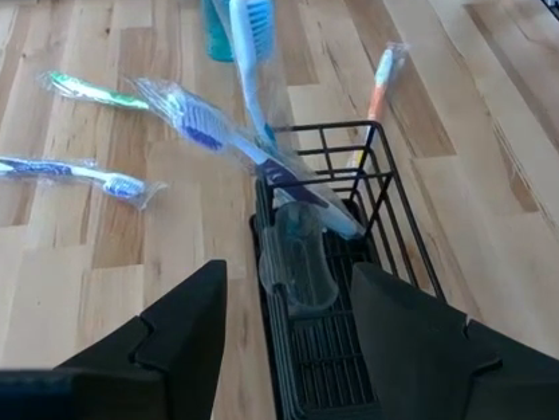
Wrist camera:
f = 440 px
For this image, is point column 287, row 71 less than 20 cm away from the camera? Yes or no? No.
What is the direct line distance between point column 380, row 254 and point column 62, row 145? 28.2 cm.
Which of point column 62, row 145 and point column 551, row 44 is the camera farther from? Point column 551, row 44.
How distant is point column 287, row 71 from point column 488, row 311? 28.0 cm.
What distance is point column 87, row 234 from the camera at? 32.3 cm.
